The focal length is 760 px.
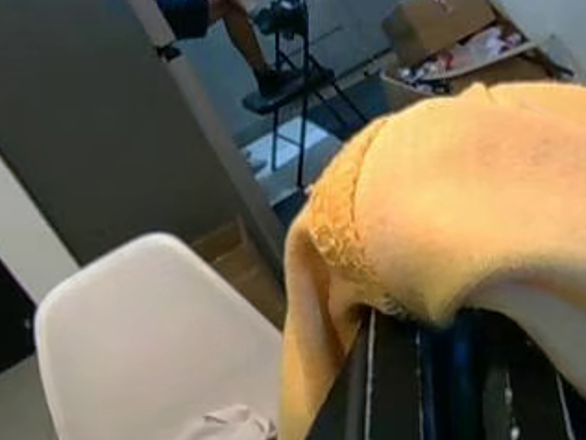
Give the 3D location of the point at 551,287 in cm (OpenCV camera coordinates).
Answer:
(2.5, 0.7, 7.0)

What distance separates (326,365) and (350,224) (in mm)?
23

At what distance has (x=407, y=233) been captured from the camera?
0.079 metres

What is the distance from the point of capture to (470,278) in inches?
2.85

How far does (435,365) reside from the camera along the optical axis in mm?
84

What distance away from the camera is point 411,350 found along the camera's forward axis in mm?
82

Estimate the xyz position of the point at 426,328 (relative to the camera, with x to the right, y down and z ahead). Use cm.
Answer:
(1.5, 1.2, 8.5)

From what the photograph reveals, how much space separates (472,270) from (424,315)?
11mm

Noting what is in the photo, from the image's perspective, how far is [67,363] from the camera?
1.137m

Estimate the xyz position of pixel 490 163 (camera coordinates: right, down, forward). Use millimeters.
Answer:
(22, -6, 80)

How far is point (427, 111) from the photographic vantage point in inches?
3.48

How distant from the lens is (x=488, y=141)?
0.268 ft

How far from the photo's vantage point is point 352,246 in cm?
8.6

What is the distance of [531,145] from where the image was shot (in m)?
0.080

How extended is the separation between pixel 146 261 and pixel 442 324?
3.563 ft

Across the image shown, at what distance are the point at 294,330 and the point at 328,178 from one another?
0.023 meters
